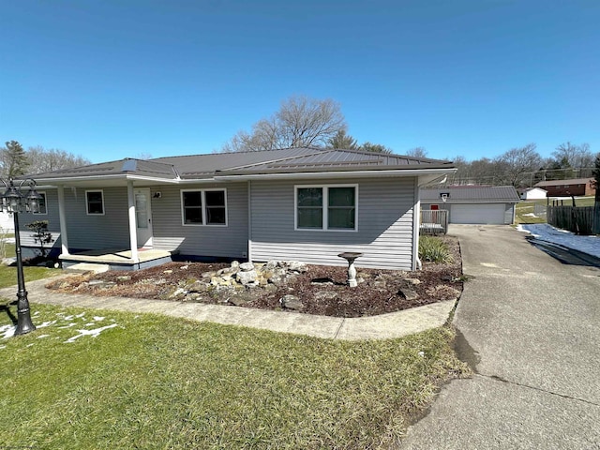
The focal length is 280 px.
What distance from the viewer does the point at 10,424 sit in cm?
243

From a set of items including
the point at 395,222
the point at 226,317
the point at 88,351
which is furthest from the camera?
the point at 395,222

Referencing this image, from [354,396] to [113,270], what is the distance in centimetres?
856

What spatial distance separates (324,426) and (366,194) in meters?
6.00

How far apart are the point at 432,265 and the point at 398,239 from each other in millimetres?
1662

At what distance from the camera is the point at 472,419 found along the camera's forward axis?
7.92 feet

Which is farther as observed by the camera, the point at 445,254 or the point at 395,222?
the point at 445,254

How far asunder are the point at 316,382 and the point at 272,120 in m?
32.8

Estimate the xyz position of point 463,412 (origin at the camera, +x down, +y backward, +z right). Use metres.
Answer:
(1.66, -2.51, 1.45)

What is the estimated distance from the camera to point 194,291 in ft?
20.6

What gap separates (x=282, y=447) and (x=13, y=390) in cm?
293

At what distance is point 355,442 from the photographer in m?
2.18

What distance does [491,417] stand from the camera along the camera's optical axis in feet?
7.98

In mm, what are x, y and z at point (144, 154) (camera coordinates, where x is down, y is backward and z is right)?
(-10134, -40594, -22215)

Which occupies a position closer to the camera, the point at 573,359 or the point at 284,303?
the point at 573,359

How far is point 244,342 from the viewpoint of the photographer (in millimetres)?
3803

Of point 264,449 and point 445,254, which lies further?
point 445,254

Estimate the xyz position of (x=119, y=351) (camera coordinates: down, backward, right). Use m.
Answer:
(1.63, -3.67, -2.34)

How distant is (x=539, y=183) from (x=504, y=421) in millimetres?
76257

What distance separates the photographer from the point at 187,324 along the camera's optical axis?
4461 millimetres

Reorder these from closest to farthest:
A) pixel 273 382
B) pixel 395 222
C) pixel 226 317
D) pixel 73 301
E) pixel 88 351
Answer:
pixel 273 382 → pixel 88 351 → pixel 226 317 → pixel 73 301 → pixel 395 222

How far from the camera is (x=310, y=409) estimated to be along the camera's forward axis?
8.23 ft

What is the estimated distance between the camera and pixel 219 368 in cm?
317
